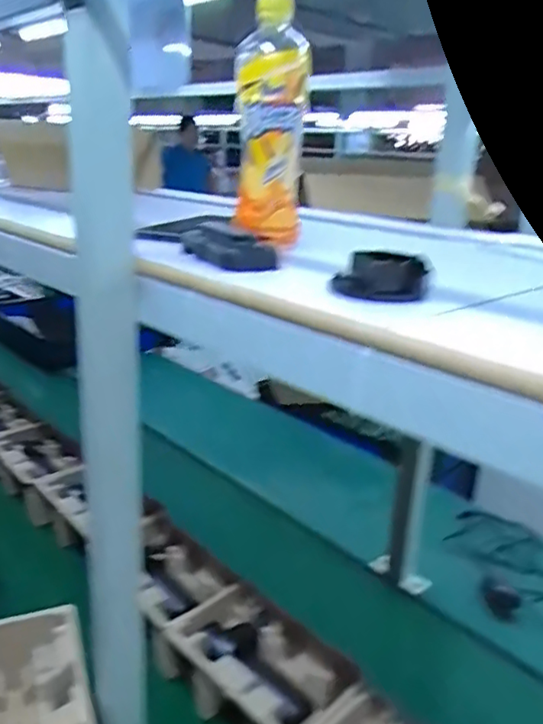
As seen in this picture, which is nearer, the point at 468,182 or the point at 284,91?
the point at 284,91

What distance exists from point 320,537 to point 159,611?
1.660 feet

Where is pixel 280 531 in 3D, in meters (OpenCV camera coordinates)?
(0.020, 0.368, 1.321)

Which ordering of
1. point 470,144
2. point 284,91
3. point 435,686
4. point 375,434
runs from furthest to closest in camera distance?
point 375,434
point 435,686
point 470,144
point 284,91

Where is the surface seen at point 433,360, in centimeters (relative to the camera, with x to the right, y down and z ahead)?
(8.5, -0.1, 31.8)

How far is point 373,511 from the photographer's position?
4.150ft

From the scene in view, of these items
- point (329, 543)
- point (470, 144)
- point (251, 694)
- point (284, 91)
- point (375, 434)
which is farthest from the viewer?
point (375, 434)

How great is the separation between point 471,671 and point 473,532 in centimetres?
24.7

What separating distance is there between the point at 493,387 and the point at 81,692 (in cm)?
65.7

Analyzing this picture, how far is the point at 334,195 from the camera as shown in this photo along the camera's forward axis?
1.89 m

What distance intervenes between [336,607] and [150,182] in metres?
1.01

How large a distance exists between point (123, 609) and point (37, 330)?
65.13 inches

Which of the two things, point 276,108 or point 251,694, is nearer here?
point 276,108

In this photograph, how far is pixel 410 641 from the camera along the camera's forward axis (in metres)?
1.19

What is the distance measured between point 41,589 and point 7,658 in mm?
193

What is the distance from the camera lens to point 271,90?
0.53m

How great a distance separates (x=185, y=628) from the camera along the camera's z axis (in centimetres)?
80.9

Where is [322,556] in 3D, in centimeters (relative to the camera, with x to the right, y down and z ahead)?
(11.0, 41.7, 131.2)

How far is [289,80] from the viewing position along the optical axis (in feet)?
1.73

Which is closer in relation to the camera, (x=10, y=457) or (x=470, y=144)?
(x=470, y=144)

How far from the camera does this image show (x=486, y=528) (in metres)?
1.22

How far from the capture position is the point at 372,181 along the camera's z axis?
188.1cm

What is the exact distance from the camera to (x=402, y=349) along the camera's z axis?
336 millimetres
